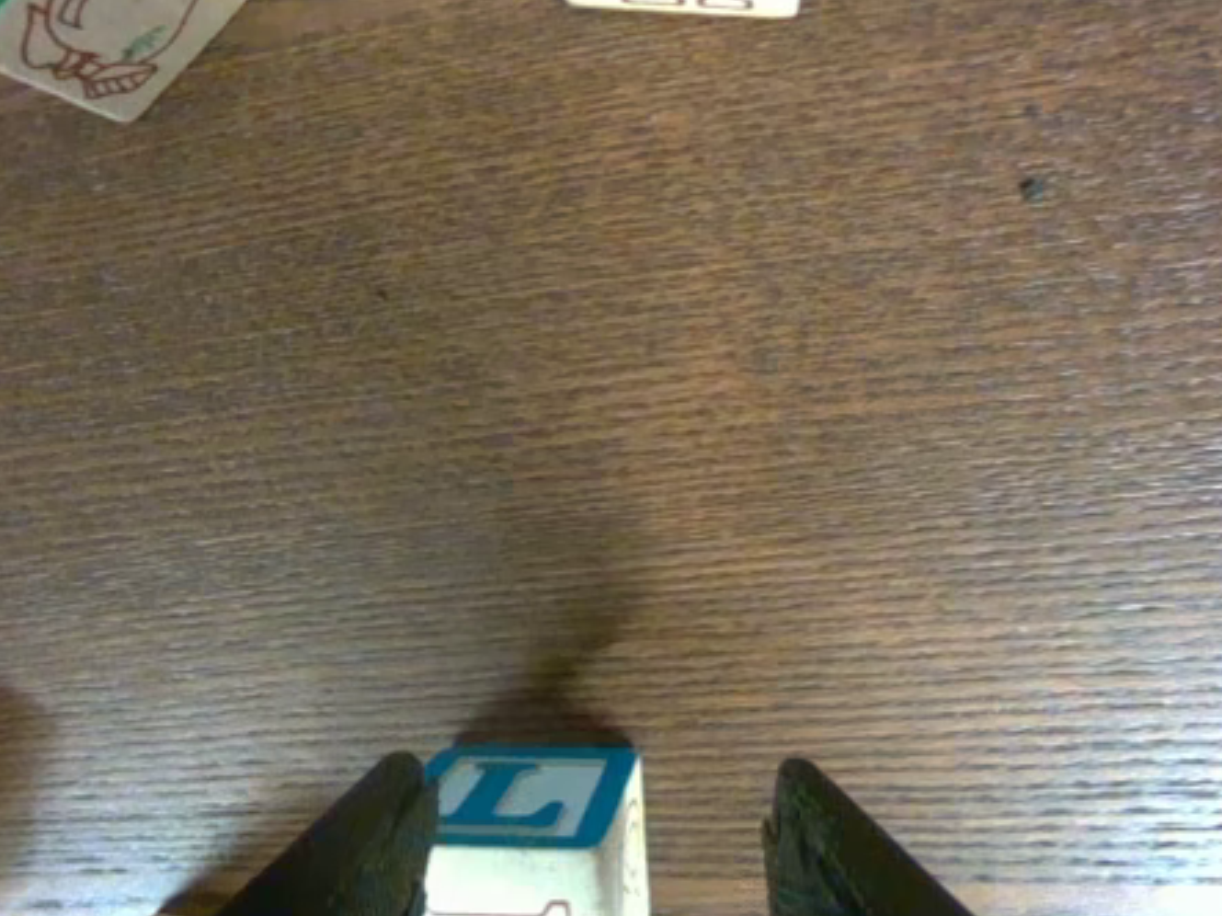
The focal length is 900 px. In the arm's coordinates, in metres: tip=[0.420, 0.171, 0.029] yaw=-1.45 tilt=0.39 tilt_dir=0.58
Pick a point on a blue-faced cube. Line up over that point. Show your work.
Blue-faced cube: at (536, 881)
Going straight down, the gripper lands at: (637, 697)
Gap right in the image ≈ -0.008 m
Gap up in the image ≈ -0.012 m
Image right, in the arm's axes = (cos(yaw), sin(yaw)) = (cos(-1.45), sin(-1.45)) = (0.121, -0.993)
Image up, in the arm's axes = (-sin(yaw), cos(yaw)) = (0.993, 0.121)
Move = gap right * image right + gap up * image up = -0.008 * (0.121, -0.993) + (-0.012) * (0.993, 0.121) = (-0.013, 0.006) m
New position = tip + move = (0.420, 0.171) + (-0.013, 0.006) = (0.407, 0.177) m
Distance to move = sqrt((-0.013)^2 + 0.006^2) = 0.014 m
Lined up before moving (within 0.02 m)? 0.014 < 0.02, so yes
